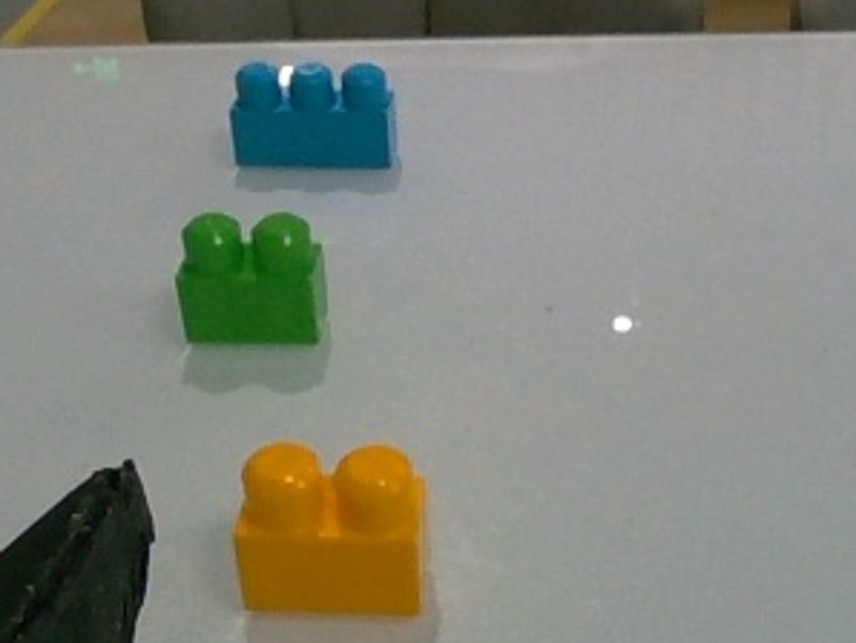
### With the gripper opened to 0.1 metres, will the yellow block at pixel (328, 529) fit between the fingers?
yes

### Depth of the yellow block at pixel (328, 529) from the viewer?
0.385 metres

